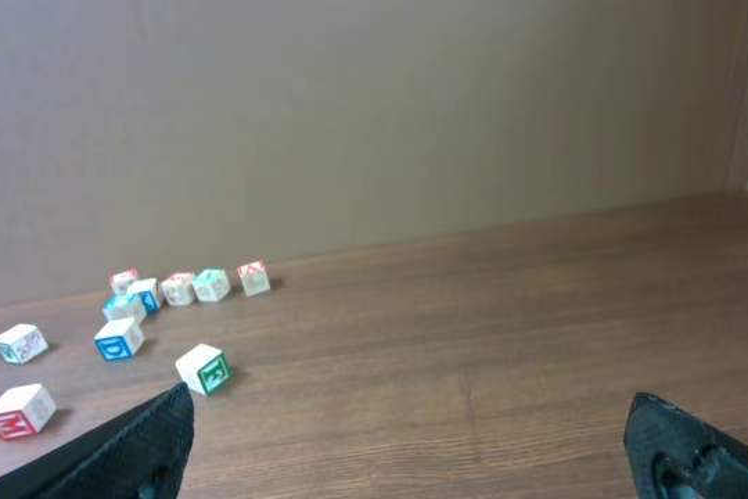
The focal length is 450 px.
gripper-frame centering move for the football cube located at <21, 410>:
Left 32.3 centimetres, down 20.5 centimetres.
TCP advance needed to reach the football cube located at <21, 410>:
20.5 centimetres.
